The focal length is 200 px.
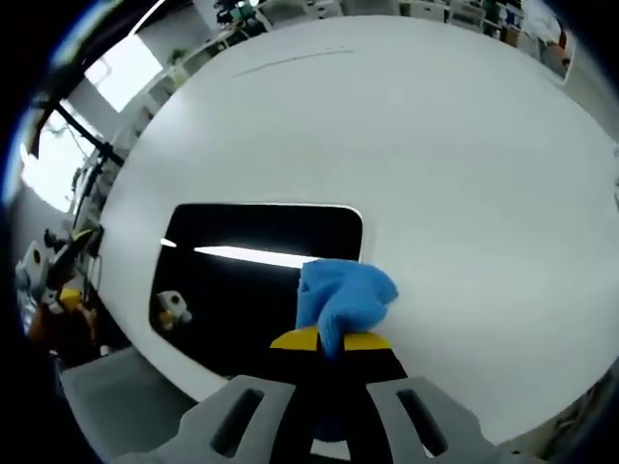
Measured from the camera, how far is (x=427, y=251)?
0.438 feet

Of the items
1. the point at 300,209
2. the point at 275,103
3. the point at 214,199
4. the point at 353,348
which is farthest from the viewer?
the point at 275,103

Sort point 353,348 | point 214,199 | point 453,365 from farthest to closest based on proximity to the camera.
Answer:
point 214,199, point 453,365, point 353,348

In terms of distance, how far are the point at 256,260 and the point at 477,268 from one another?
173 mm

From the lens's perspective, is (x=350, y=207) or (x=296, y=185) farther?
(x=296, y=185)

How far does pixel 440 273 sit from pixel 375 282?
5.8 centimetres

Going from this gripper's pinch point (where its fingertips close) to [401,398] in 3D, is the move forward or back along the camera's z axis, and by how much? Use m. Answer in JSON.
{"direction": "back", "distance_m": 0.080}

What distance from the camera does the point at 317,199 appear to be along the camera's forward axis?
0.17 metres

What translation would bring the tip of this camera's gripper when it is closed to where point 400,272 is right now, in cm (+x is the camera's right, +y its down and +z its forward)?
(4.5, -3.0, 0.6)

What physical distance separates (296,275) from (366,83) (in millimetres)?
262

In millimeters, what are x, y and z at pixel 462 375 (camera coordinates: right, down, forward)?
(103, 101, 94)

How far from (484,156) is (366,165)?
12.9 cm

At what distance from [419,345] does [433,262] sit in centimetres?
6.0

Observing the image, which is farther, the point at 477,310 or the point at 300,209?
the point at 300,209

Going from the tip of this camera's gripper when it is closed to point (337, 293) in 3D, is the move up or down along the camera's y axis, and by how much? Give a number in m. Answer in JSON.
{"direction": "up", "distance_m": 0.026}

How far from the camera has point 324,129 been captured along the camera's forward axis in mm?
198

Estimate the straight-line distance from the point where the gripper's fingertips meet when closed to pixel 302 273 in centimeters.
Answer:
3.9

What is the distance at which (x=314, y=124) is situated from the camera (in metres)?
0.20

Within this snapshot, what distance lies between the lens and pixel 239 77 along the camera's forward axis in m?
0.34

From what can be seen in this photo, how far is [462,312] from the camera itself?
11.2 cm

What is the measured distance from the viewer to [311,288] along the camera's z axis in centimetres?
11.6

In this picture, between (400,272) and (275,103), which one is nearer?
(400,272)

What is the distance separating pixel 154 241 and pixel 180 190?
79 mm

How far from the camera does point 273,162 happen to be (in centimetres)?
19.7

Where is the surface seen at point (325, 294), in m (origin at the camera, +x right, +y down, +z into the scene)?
(0.003, 0.032, 0.110)

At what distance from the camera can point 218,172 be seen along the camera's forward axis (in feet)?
0.71

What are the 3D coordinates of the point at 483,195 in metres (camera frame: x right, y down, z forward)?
(0.142, -0.035, 0.134)
